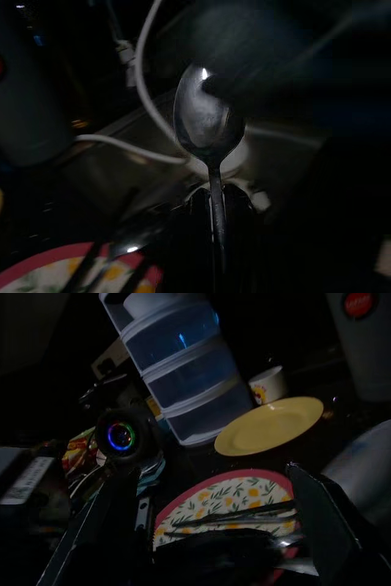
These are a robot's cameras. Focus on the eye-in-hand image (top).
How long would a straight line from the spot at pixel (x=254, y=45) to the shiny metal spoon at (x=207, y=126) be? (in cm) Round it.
5 cm
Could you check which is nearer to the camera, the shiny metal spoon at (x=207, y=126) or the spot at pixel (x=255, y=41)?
I'd say the spot at pixel (x=255, y=41).
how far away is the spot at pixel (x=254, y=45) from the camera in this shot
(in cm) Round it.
9 cm or so.
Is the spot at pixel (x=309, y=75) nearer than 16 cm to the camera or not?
Yep.
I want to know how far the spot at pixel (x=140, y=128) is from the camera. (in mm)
521 mm or so.
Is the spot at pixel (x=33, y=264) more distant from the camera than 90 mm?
Yep.
